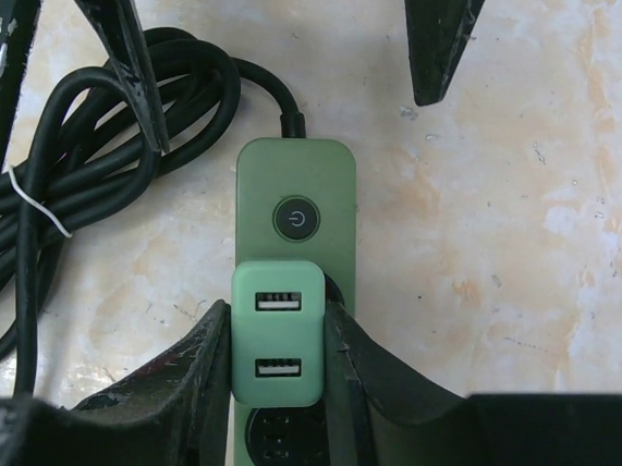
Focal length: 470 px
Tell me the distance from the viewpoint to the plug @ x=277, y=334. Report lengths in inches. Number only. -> 4.9
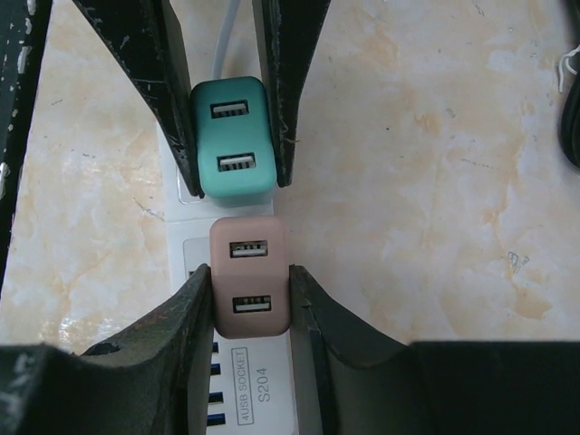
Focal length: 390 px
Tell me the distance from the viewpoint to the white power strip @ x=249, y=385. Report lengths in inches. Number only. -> 6.9
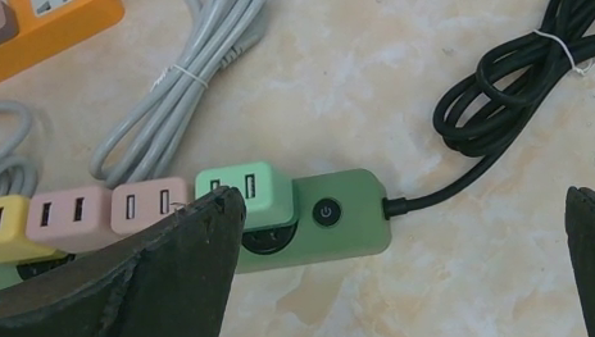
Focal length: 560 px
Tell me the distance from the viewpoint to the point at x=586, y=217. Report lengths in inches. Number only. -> 4.9
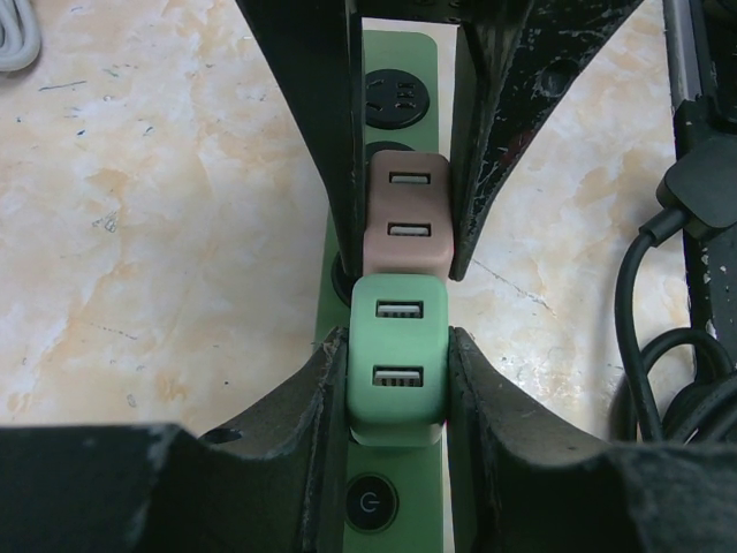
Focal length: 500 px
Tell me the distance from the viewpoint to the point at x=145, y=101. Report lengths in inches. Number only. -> 10.8
